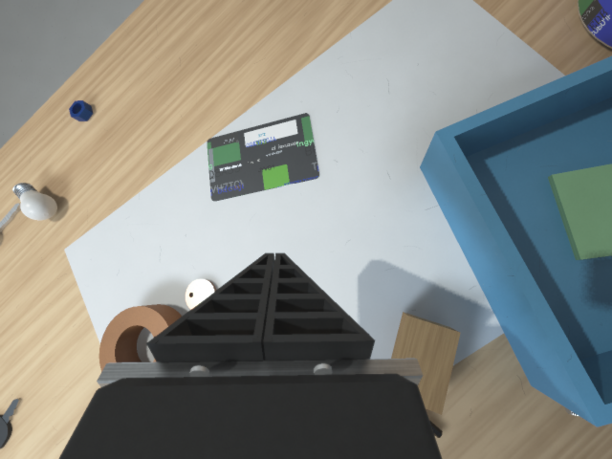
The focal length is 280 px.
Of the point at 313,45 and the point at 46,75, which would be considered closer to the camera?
the point at 313,45

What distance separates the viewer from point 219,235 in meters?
0.213

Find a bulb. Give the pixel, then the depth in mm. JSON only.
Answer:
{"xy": [34, 202], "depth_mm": 232}

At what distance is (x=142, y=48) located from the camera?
0.873 feet

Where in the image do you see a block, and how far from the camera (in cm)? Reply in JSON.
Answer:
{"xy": [429, 355], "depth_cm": 15.0}

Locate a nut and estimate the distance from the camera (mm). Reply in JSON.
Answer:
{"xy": [80, 111], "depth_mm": 256}

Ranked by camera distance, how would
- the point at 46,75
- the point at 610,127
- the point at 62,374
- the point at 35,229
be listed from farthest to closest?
the point at 46,75, the point at 35,229, the point at 62,374, the point at 610,127

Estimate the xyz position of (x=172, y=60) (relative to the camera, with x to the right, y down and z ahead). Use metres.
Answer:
(-0.120, -0.152, 0.255)

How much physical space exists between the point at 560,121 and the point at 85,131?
372 millimetres

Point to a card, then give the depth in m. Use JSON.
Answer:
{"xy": [262, 158], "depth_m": 0.216}

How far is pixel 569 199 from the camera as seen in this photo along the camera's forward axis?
16.2 cm

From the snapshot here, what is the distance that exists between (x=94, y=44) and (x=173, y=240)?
2022 mm

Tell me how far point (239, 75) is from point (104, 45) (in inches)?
6.16

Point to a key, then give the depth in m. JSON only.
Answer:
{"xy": [199, 292], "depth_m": 0.204}

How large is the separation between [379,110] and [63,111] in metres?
0.296

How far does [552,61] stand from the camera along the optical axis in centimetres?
18.6

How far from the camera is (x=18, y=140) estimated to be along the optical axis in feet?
0.914

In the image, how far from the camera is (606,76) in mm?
140

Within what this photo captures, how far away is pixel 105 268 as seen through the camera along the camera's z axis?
0.750ft

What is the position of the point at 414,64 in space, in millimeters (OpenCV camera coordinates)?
(79, -120, 205)

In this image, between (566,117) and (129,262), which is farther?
(129,262)

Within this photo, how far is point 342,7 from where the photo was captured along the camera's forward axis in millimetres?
228
